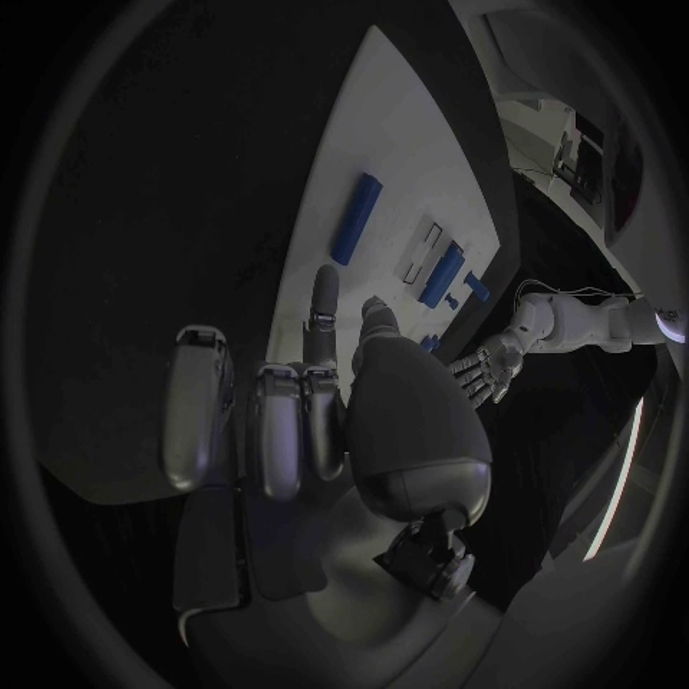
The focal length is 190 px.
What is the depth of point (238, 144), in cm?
7.0
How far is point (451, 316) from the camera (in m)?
0.355
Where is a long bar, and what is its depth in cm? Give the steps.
Position in the image: (361, 217)
Edges: (336, 260), (373, 177)
Span in the image = √((373 − 336)² + (260 − 177)²) = 91 px
Physical span ≈ 5.1 cm
Distance = focal length × physical span ÷ span in the image = 190 × 5.1 ÷ 91 = 10.6 cm
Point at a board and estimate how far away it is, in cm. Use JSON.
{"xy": [416, 160], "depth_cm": 11.6}
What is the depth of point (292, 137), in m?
0.080
